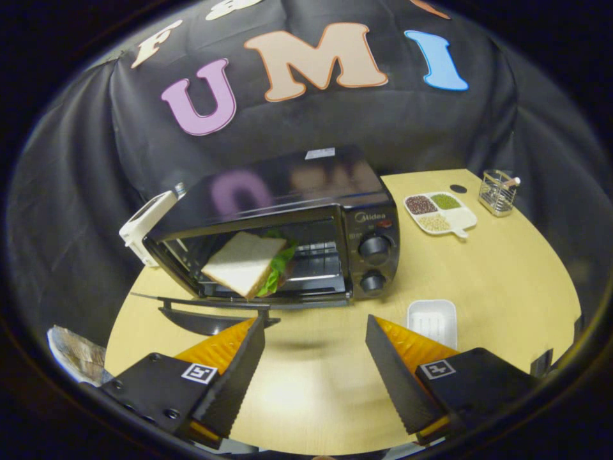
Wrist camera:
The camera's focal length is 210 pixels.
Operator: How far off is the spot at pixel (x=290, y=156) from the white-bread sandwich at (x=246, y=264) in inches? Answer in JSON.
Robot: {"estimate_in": 9.4}
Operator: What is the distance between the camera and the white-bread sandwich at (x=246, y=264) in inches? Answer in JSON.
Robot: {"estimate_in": 10.7}
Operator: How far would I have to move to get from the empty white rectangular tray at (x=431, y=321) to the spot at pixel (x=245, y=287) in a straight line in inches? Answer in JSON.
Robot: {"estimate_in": 10.4}
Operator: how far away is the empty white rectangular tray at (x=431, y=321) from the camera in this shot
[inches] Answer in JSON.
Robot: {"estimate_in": 9.2}
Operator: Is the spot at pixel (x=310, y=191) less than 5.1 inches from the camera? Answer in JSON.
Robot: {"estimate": false}
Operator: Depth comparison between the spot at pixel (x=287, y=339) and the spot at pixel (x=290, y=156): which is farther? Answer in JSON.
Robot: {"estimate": "spot at pixel (x=290, y=156)"}
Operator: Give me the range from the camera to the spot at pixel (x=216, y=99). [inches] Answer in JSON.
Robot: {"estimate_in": 20.6}
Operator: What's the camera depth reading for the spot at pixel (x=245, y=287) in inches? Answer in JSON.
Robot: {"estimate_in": 9.4}
